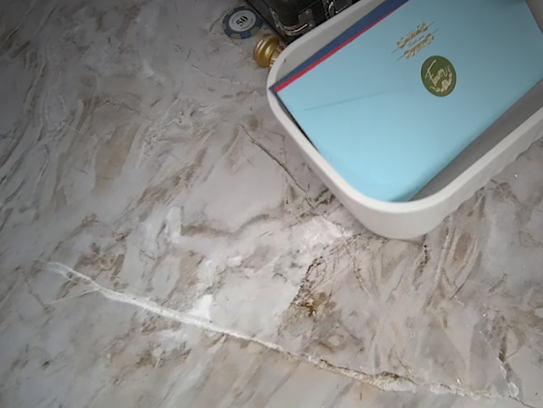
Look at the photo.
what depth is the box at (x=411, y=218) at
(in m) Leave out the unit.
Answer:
0.290
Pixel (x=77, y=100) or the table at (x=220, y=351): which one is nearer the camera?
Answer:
table at (x=220, y=351)
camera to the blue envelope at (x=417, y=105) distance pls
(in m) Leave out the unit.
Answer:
0.315
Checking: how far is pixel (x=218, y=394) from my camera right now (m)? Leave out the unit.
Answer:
0.324
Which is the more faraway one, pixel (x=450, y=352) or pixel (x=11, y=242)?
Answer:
pixel (x=11, y=242)
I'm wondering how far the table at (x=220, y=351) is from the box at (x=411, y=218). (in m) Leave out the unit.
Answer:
0.157
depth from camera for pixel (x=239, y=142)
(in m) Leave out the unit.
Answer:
0.408
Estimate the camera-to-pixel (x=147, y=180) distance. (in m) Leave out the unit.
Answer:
0.417
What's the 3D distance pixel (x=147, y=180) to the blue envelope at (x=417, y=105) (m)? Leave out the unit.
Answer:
0.228
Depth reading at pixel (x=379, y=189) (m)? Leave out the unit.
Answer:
0.311
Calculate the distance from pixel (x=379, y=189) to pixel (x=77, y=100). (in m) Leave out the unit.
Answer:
0.299
